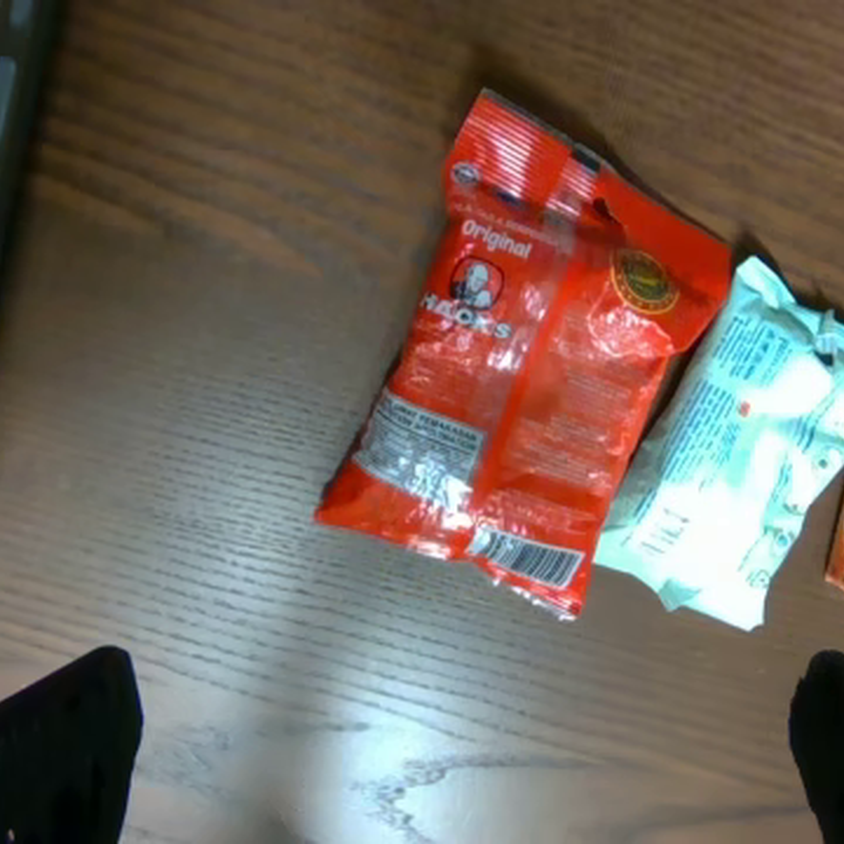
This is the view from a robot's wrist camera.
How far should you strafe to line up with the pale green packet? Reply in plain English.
Roughly 12.2 cm to the right for the pale green packet.
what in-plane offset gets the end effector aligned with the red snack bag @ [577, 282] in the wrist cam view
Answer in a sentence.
Adjust 4.1 cm to the right and 0.1 cm up.
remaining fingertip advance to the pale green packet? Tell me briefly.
Around 18.8 cm forward.
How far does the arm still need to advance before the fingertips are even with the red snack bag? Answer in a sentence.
I'd say 18.3 cm.
